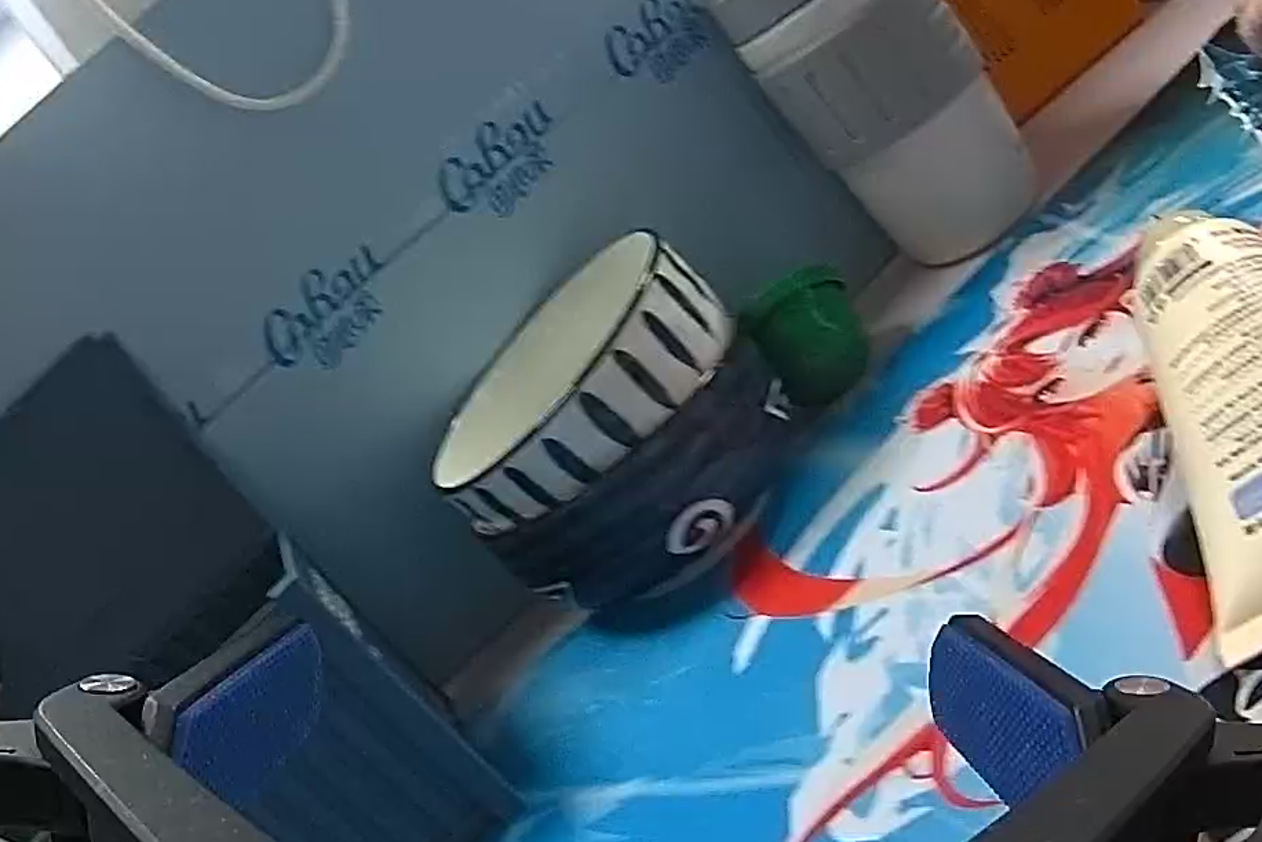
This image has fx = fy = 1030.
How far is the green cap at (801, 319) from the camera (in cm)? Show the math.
Actual size ≈ 4.6 cm
Edge pixels: (775, 281), (849, 389)
Size in the image = √((849 - 775)² + (389 - 281)²) = 131 px
Depth = focal length · actual size / size in the image = 1030 · 4.6 / 131 = 36.2 cm
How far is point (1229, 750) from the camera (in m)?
0.077
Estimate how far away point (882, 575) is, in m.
0.252
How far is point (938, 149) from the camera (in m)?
0.363
